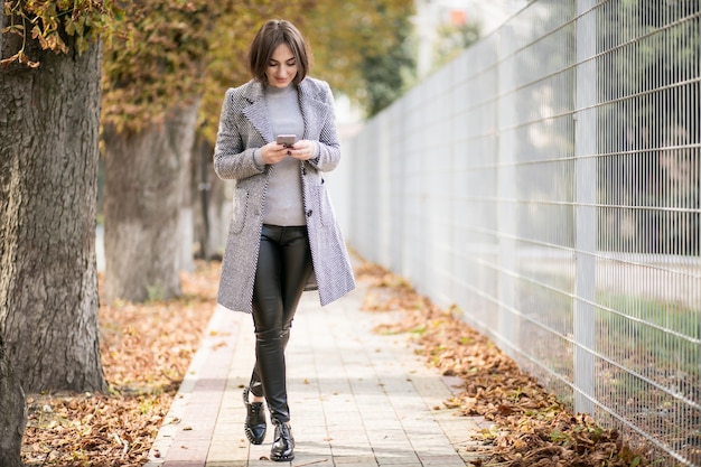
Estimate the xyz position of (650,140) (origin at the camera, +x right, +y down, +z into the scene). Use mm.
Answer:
(1312, -407, 7712)

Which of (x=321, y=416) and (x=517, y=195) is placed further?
(x=517, y=195)

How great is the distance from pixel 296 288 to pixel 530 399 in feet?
7.90

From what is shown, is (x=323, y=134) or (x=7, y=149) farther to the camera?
(x=7, y=149)

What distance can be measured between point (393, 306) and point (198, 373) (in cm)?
734

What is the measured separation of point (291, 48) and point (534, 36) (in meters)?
3.56

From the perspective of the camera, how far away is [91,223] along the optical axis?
36.7 feet

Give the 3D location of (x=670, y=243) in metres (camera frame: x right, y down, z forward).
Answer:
(1.33, 0.04, 7.34)

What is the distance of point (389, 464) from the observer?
833 cm

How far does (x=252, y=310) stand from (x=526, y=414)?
2039mm

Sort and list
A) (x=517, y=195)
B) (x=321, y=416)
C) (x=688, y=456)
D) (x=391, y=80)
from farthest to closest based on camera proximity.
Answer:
(x=391, y=80) > (x=517, y=195) > (x=321, y=416) > (x=688, y=456)

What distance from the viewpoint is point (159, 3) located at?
15.8 metres

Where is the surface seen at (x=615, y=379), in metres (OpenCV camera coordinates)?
(1.29, 0.71, 8.58)

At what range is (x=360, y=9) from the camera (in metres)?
38.8

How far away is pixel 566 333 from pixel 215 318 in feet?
27.0

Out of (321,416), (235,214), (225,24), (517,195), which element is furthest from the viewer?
(225,24)

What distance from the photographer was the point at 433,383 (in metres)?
11.8

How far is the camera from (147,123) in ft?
62.6

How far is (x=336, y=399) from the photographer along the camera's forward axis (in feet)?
36.0

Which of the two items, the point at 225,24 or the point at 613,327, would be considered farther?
the point at 225,24

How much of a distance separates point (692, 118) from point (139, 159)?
42.7ft

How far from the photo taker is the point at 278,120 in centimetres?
858

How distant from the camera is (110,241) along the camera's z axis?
19.9 meters
